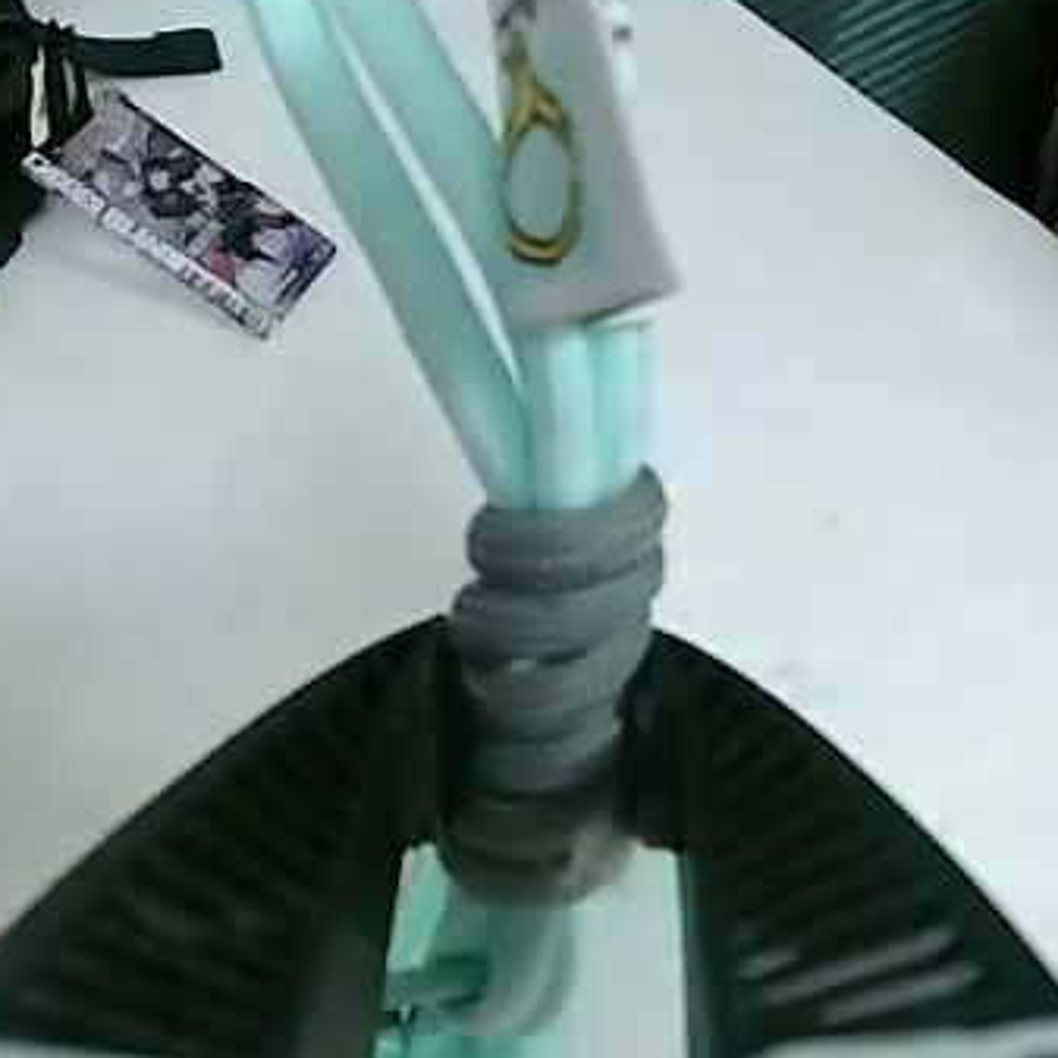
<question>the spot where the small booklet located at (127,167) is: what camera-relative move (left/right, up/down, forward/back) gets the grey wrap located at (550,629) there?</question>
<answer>Left by 16.8 centimetres, then up by 11.6 centimetres, then forward by 40.2 centimetres</answer>
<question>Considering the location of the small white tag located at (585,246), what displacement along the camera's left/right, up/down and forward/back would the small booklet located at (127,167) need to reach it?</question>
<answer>Right by 17.1 centimetres, then down by 8.3 centimetres, then back by 40.9 centimetres</answer>
